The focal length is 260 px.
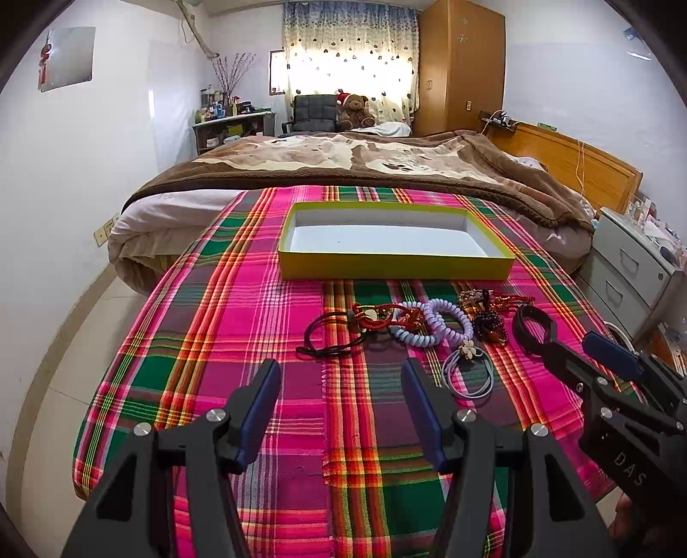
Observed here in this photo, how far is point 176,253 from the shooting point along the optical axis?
0.632 m

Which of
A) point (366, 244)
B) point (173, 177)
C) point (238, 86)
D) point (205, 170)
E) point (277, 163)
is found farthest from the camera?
point (238, 86)

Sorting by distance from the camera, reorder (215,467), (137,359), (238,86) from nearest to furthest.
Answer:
(215,467) < (137,359) < (238,86)

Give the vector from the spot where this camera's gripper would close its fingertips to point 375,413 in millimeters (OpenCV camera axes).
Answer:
(25, 46, 34)

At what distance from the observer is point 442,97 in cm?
158.9

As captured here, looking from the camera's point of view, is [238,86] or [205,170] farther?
[238,86]

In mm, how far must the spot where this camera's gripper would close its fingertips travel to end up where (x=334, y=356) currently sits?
74

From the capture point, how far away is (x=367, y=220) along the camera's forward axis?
38.5 centimetres

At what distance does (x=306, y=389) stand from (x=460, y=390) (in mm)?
115

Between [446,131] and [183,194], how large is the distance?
1.973 meters

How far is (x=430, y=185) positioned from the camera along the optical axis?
0.636 m

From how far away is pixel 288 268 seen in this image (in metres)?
0.266

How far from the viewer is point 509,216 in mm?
455

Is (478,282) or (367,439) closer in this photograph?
(367,439)

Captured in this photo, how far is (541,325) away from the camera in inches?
9.02

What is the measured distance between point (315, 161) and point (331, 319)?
0.893 meters

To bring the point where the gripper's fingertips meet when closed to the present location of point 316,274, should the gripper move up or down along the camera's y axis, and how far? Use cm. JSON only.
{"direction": "up", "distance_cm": 5.7}

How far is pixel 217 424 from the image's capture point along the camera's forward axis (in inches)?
2.74

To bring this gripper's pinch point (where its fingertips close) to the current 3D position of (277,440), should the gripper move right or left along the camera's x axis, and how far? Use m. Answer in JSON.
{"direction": "left", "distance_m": 0.039}

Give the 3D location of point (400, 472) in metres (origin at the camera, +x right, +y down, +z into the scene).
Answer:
(0.037, 0.107, 0.131)

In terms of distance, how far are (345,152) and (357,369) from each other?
1212 millimetres

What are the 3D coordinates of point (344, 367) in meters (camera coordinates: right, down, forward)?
(0.004, 0.055, 0.196)

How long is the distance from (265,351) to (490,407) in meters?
0.182

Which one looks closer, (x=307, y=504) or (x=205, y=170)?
(x=307, y=504)

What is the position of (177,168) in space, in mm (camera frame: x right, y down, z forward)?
(-576, -449, 730)

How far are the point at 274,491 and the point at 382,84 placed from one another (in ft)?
9.819

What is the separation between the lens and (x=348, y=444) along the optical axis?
0.147 metres
